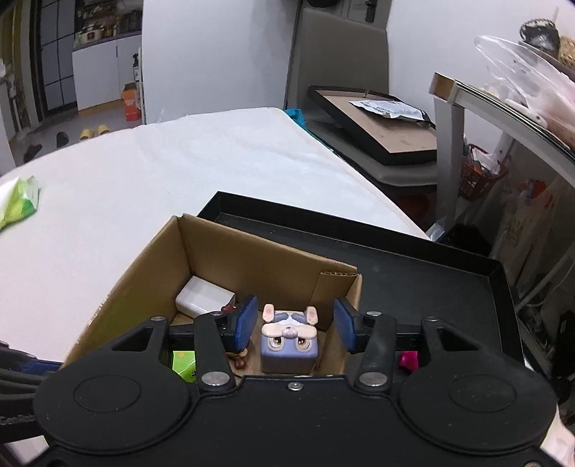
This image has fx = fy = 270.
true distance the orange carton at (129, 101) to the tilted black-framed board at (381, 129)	194.6 cm
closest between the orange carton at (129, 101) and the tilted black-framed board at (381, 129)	the tilted black-framed board
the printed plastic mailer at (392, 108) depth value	71.6 cm
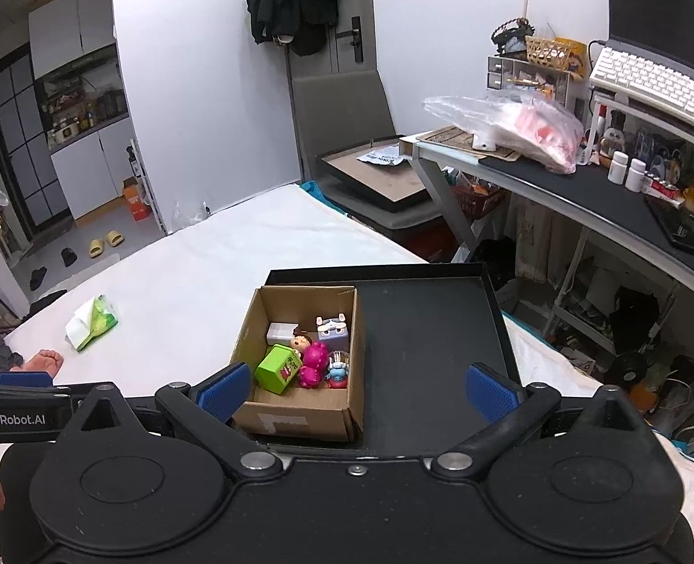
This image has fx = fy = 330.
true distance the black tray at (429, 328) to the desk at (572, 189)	32.8 cm
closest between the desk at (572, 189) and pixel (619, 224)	pixel (619, 224)
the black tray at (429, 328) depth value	53.7 cm
